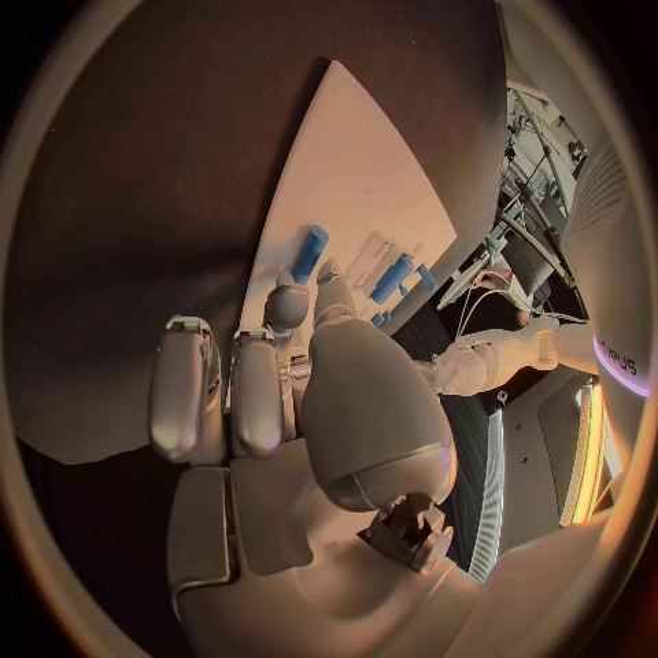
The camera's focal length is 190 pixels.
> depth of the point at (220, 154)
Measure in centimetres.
6.2 centimeters.
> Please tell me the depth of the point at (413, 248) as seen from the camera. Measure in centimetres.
23.9 centimeters.
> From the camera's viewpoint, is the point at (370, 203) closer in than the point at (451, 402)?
Yep.
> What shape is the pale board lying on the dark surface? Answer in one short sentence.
It is roughly triangular, with a pointed end.
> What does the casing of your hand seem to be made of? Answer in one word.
Plastic
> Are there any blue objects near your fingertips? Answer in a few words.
Yes, there are.
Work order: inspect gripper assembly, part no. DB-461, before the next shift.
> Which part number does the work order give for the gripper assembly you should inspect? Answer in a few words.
DB-461
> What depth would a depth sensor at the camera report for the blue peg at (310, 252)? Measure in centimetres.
12.2 centimeters.
